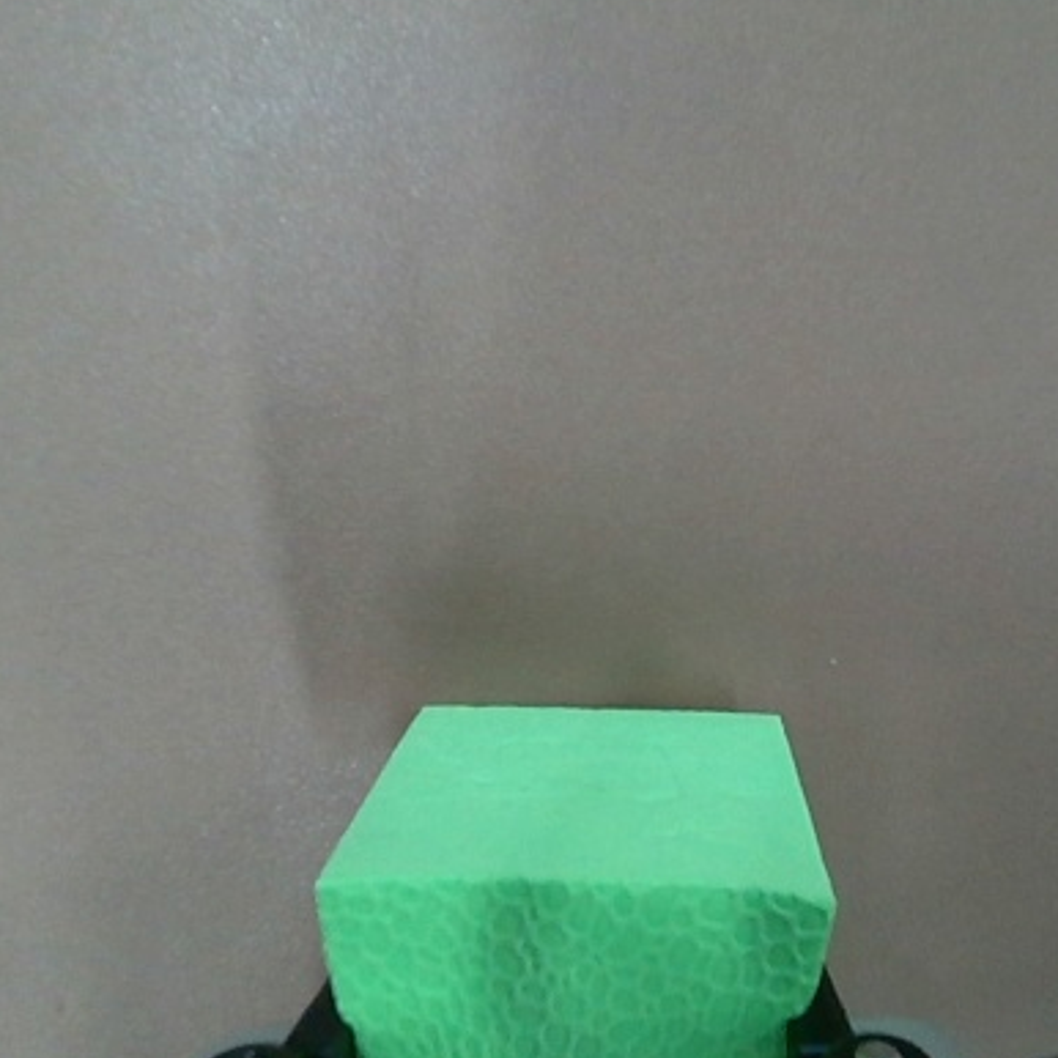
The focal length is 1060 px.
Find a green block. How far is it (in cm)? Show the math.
Position in the image: (574, 900)
Edges: (330, 967), (820, 967)
Size in pixels = 820 - 330 = 490 px
Real size ≈ 5.6 cm
Distance from the camera = focal length * real size / size in pixels = 1060 * 5.6 / 490 = 12.1 cm
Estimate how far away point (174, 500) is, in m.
0.168
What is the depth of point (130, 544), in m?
0.169
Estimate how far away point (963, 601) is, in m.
0.181
